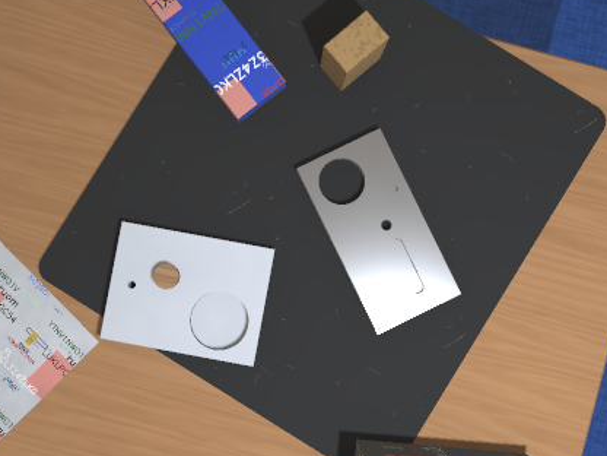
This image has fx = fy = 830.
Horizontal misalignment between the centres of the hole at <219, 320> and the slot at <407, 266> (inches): 5.9
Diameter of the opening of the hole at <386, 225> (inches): 0.3
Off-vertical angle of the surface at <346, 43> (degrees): 90
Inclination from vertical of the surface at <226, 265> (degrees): 90
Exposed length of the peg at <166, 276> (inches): 0.3
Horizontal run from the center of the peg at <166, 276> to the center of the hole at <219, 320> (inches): 2.1
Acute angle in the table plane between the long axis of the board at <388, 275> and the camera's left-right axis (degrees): 64
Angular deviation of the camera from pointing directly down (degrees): 3
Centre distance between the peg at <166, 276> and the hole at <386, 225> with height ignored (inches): 6.9
